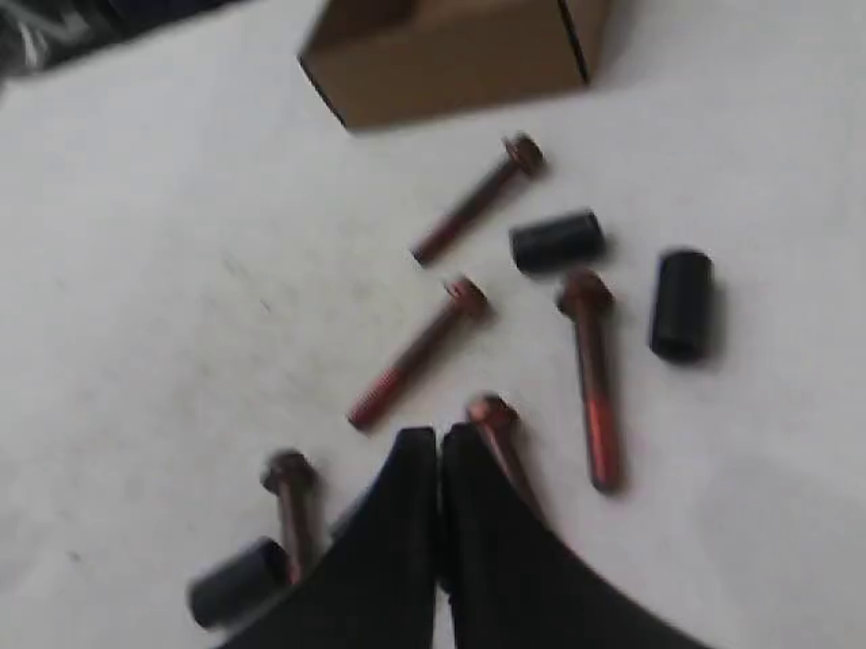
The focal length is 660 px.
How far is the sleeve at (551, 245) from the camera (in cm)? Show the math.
True size: about 3.4 cm
Edges: (512, 256), (602, 233)
Size in pixels = sqrt((602 - 512)^2 + (256 - 233)^2) = 93 px
Depth = focal length * true size / size in pixels = 660 * 3.4 / 93 = 24.1 cm
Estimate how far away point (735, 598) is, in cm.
17.3
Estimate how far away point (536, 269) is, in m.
0.25
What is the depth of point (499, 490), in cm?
9.4
